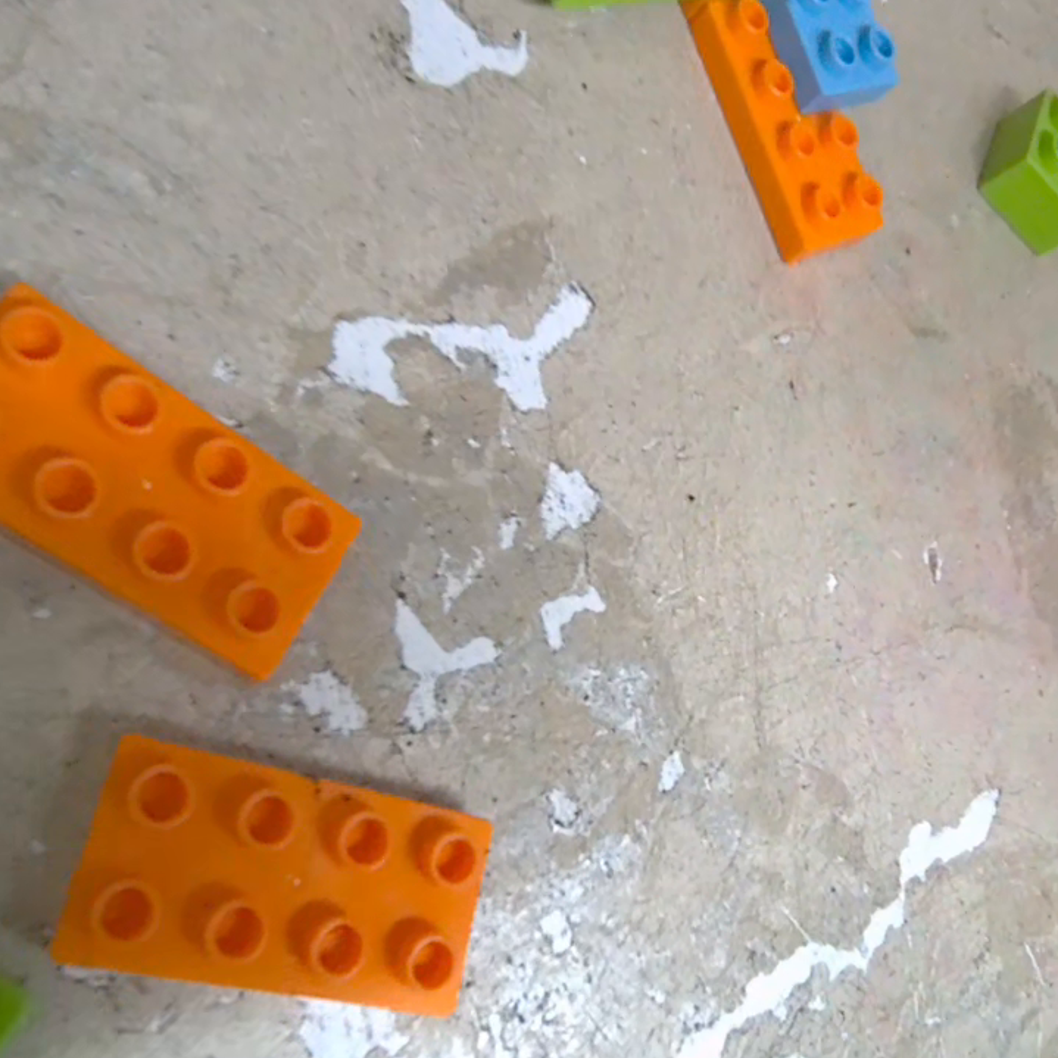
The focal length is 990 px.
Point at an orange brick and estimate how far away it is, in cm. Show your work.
Pixel: (46, 425)
Endpoints: (70, 565), (183, 395)
Size in pixels = √((183 - 70)² + (565 - 395)²) = 204 px
True size ≈ 3.1 cm
Depth = focal length × true size / size in pixels = 990 × 3.1 / 204 = 15.0 cm
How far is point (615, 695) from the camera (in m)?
0.210
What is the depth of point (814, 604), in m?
0.243
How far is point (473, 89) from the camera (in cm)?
21.8
